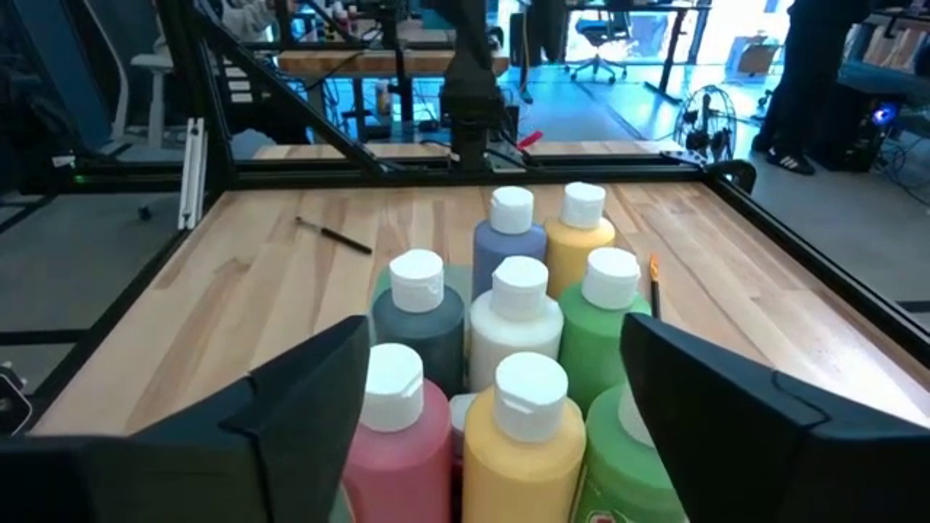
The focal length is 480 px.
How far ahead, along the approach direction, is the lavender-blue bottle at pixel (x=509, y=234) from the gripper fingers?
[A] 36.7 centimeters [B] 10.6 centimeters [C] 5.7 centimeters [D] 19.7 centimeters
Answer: [D]
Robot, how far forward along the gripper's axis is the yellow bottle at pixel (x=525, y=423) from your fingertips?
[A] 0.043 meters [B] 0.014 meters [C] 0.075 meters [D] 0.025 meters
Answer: [A]
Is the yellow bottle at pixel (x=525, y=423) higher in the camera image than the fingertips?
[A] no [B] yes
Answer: [A]
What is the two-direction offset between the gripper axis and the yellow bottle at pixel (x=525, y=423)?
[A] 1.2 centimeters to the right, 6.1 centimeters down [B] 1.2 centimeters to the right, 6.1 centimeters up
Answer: [A]
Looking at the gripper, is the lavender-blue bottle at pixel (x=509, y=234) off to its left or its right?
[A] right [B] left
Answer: [A]
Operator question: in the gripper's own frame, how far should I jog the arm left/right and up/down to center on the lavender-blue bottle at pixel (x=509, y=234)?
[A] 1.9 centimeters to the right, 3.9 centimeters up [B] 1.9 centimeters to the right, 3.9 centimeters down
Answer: [B]
